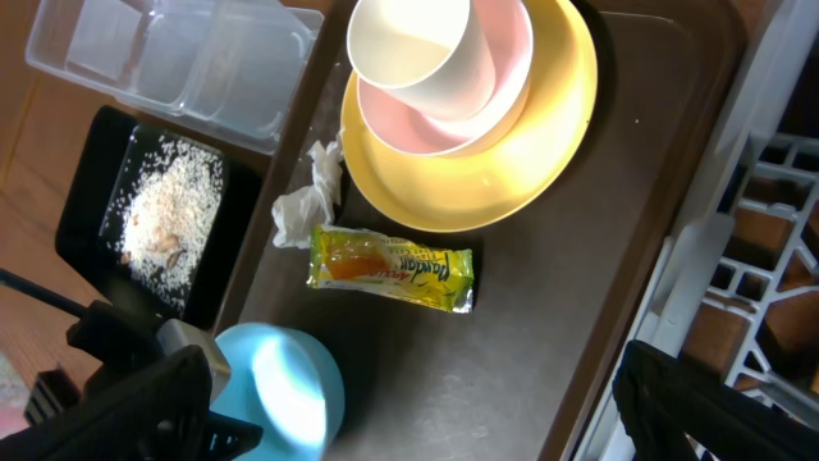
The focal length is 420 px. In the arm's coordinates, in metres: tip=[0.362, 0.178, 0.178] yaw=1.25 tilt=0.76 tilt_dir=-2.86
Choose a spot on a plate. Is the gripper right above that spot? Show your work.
Plate: at (444, 194)
Where the gripper would land: (548, 333)
Offset right in the image ≈ -0.065 m
Offset up in the image ≈ 0.095 m
Image right, in the arm's axes = (cos(yaw), sin(yaw)) = (cos(1.25), sin(1.25)) = (0.315, 0.949)
Image up, in the arm's axes = (-sin(yaw), cos(yaw)) = (-0.949, 0.315)
Move = offset right × image right + offset up × image up = -0.065 × (0.315, 0.949) + 0.095 × (-0.949, 0.315) = (-0.111, -0.032) m
Goal = tip + move = (0.362, 0.178) + (-0.111, -0.032) = (0.251, 0.146) m
Distance to move = √((-0.111)² + (-0.032)²) = 0.116 m
Lined up (within 0.02 m)? 0.116 ≥ 0.02, so no
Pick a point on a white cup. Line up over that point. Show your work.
White cup: at (416, 40)
Where the gripper would land: (548, 333)
Offset right in the image ≈ -0.047 m
Offset up in the image ≈ 0.163 m
Image right, in the arm's axes = (cos(yaw), sin(yaw)) = (cos(1.25), sin(1.25)) = (0.315, 0.949)
Image up, in the arm's axes = (-sin(yaw), cos(yaw)) = (-0.949, 0.315)
Move = offset right × image right + offset up × image up = -0.047 × (0.315, 0.949) + 0.163 × (-0.949, 0.315) = (-0.169, 0.007) m
Goal = tip + move = (0.362, 0.178) + (-0.169, 0.007) = (0.193, 0.185) m
Distance to move = √((-0.169)² + 0.007²) = 0.169 m
Lined up already (within 0.02 m)? 0.169 ≥ 0.02, so no
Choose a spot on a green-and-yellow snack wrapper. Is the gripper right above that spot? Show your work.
Green-and-yellow snack wrapper: at (367, 261)
Where the gripper would land: (548, 333)
Offset right in the image ≈ -0.126 m
Offset up in the image ≈ 0.049 m
Image right, in the arm's axes = (cos(yaw), sin(yaw)) = (cos(1.25), sin(1.25)) = (0.315, 0.949)
Image up, in the arm's axes = (-sin(yaw), cos(yaw)) = (-0.949, 0.315)
Move = offset right × image right + offset up × image up = -0.126 × (0.315, 0.949) + 0.049 × (-0.949, 0.315) = (-0.086, -0.104) m
Goal = tip + move = (0.362, 0.178) + (-0.086, -0.104) = (0.276, 0.074) m
Distance to move = √((-0.086)² + (-0.104)²) = 0.135 m
Lined up (within 0.02 m)? 0.135 ≥ 0.02, so no
